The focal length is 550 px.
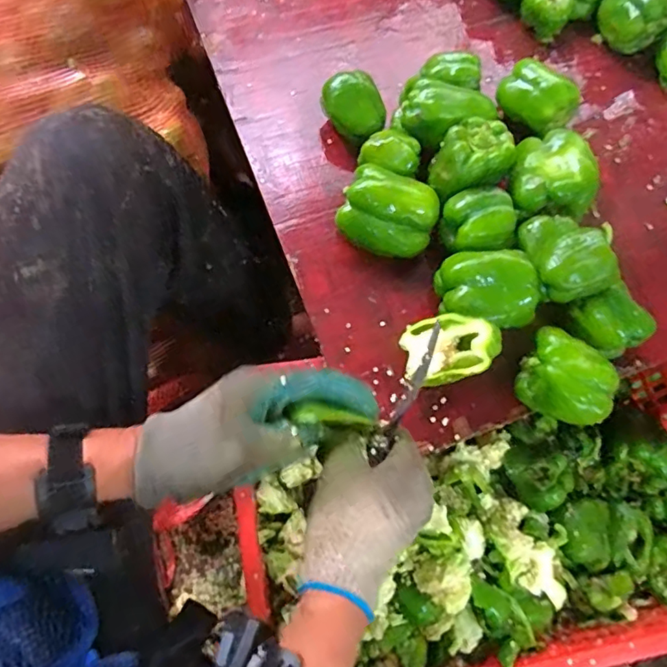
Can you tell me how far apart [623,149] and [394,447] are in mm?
456

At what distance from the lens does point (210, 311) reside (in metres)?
0.565

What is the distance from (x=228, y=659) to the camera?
38.5cm

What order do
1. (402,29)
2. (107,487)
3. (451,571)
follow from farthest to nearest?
1. (402,29)
2. (451,571)
3. (107,487)

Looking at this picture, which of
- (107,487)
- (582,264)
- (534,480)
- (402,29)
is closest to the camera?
(107,487)

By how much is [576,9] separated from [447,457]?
1.863 feet

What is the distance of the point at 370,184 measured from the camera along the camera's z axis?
52.3cm

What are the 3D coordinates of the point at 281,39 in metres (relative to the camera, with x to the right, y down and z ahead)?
(-0.064, -0.357, 0.658)

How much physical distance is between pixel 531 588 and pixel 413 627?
0.122 meters

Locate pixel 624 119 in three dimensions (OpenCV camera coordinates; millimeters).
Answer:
(345, -255, 648)

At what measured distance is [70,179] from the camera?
0.416 meters

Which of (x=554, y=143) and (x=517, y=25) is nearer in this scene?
(x=554, y=143)

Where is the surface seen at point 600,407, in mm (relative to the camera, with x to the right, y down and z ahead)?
(227, 63, 469)

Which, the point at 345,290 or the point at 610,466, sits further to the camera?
the point at 610,466

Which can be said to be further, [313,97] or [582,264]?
[313,97]

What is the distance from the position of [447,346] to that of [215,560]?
19.20 inches

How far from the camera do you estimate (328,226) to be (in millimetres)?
577

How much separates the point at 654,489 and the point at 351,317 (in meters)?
0.407

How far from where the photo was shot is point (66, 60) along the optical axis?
0.564 meters

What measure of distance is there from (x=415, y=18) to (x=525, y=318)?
1.405ft

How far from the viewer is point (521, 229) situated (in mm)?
526

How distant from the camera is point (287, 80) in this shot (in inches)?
25.20

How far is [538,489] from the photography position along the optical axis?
1.912 ft
